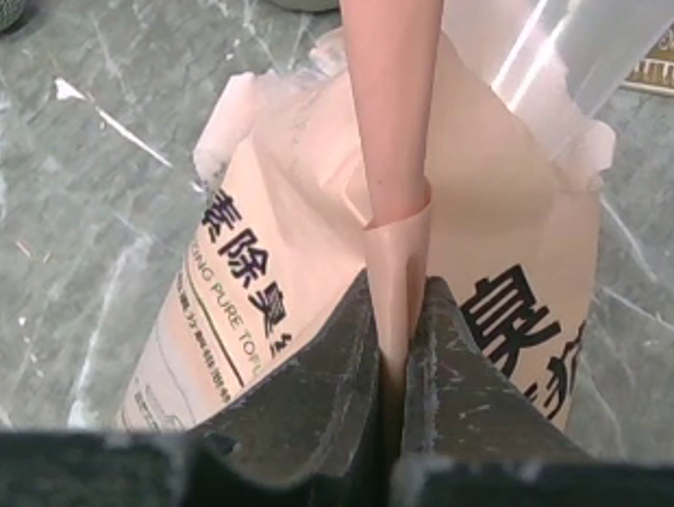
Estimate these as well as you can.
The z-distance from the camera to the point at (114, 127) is 47 centimeters.
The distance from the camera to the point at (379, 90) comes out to 11 centimeters.
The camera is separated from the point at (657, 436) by 35 centimeters.
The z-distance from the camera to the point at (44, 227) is 44 centimeters.
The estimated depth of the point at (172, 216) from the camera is 43 centimeters.
